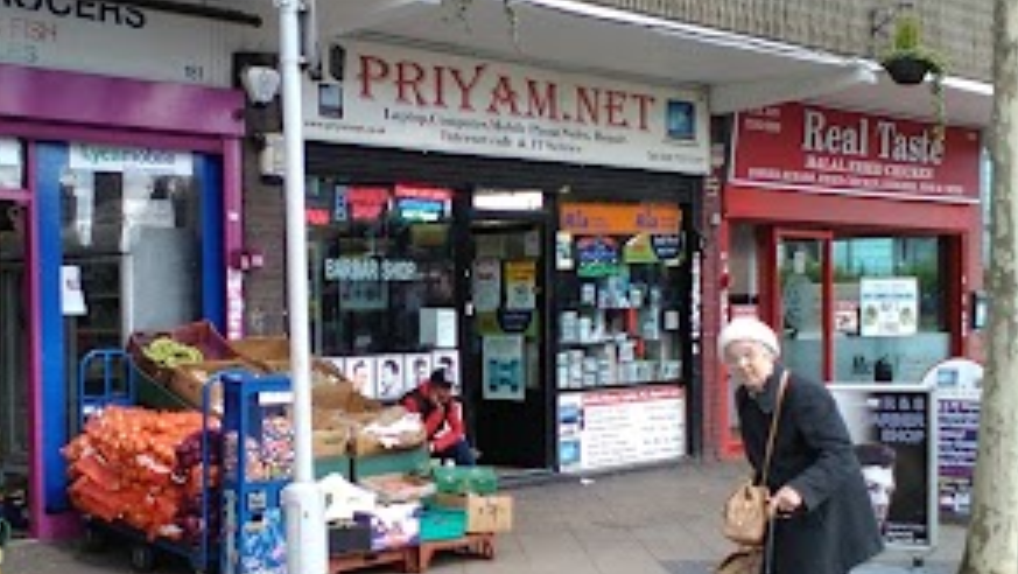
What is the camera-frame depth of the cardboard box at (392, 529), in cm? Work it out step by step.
Opposite edges: (369, 523), (420, 523)
True span across the line of sight ≈ 30.3 cm
Apparent span = 420 − 369 = 51 px
Focal length ≈ 1420 px
Depth = focal length × true span ÷ apparent span = 1420 × 30.3 ÷ 51 = 843.6 cm
